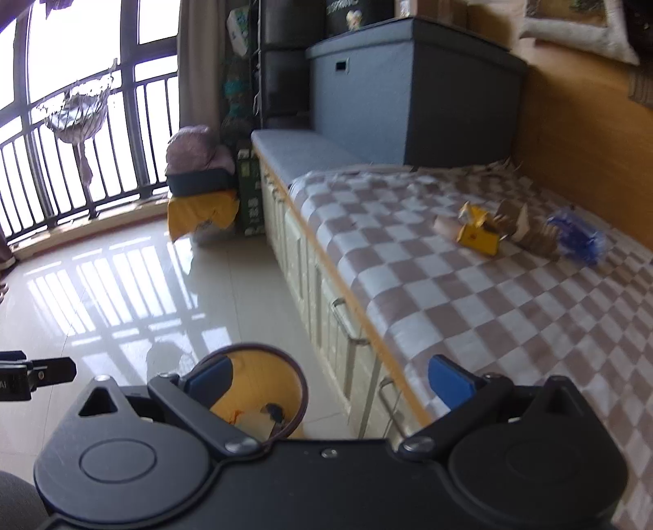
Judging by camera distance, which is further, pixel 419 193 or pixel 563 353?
pixel 419 193

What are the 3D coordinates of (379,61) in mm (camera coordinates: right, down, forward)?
(104, -502, 551)

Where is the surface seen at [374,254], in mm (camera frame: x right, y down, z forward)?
(49, -34, 360)

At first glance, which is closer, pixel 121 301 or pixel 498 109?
pixel 498 109

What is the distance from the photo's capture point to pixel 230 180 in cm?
129.1

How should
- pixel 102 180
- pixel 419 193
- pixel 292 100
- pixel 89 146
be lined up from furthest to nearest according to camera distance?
1. pixel 102 180
2. pixel 89 146
3. pixel 292 100
4. pixel 419 193

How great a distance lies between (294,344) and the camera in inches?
37.79

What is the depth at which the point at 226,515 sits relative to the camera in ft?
0.122

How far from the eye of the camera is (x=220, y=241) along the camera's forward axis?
4.801 ft

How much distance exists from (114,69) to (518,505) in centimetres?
217.4

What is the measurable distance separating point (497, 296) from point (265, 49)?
3.955 ft

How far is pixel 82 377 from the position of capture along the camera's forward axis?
76.9cm

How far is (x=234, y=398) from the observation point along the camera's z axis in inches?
26.20

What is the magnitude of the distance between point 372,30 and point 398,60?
134 millimetres

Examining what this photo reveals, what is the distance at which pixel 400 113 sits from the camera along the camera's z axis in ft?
1.812

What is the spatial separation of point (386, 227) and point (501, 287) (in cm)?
17.7

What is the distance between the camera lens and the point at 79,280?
120.6 centimetres
